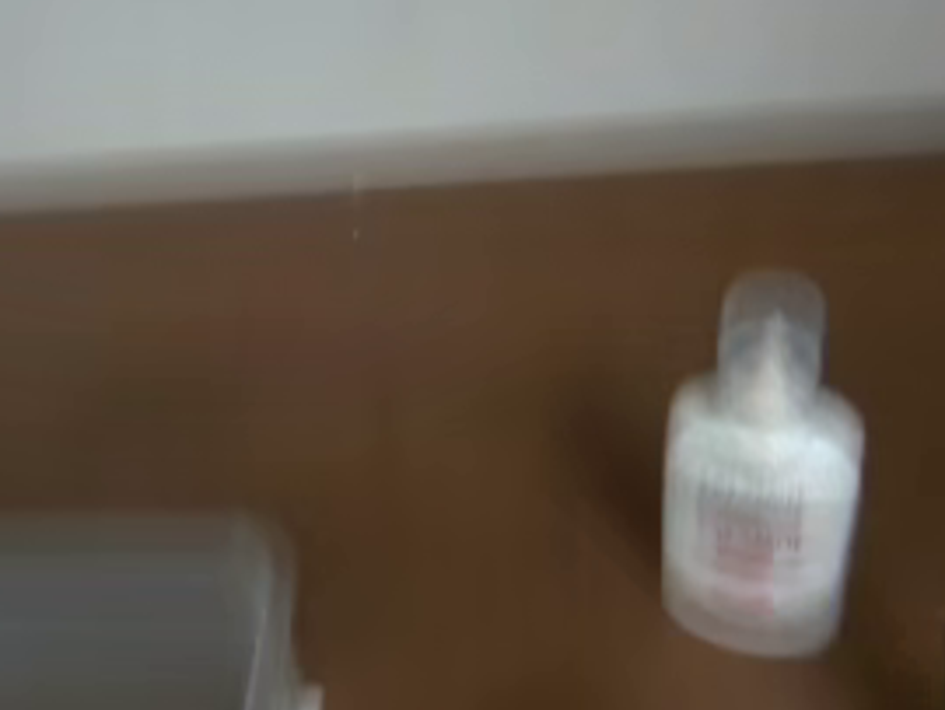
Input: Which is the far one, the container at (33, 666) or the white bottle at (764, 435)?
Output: the container
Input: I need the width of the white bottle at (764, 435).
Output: roughly 5.9 centimetres
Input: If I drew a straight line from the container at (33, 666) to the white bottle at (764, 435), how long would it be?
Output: roughly 28.6 centimetres
